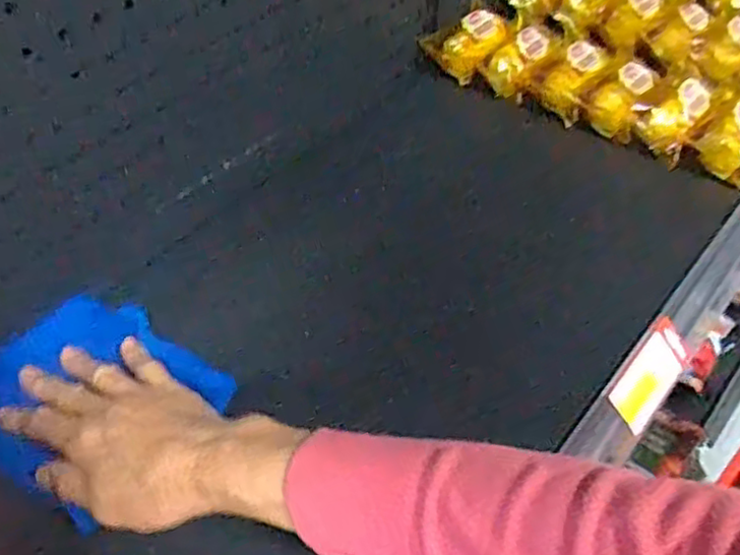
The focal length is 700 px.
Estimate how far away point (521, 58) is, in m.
0.674
